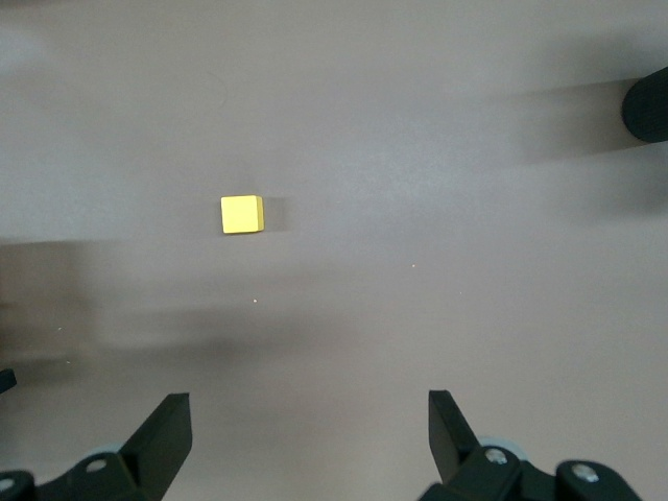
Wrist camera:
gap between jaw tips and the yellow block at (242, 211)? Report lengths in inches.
17
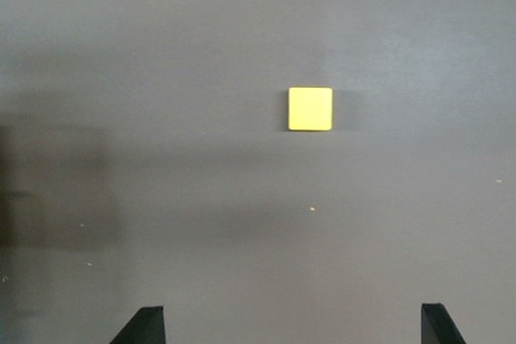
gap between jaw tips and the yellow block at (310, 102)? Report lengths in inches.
14
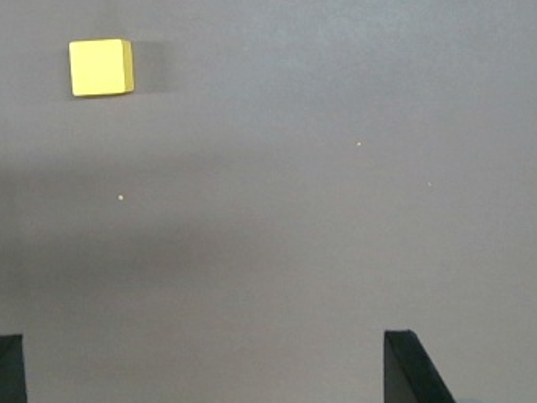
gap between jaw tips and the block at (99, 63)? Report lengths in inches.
17
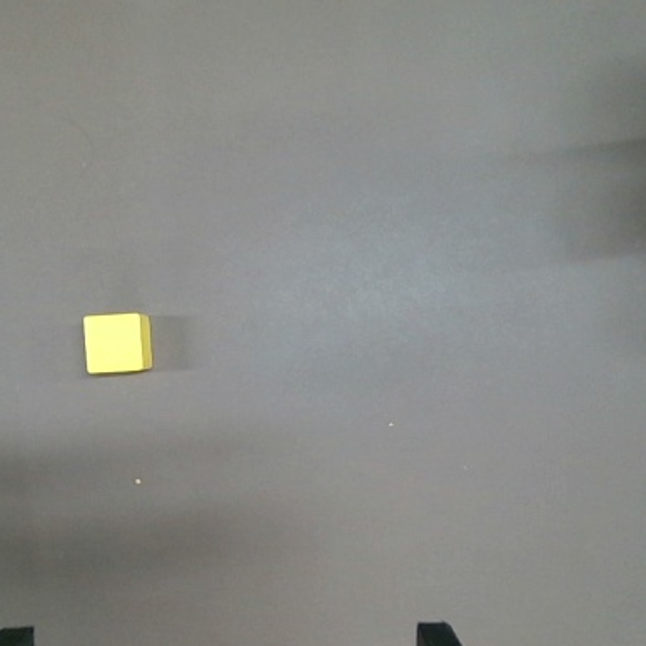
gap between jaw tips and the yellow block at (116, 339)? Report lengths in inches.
17
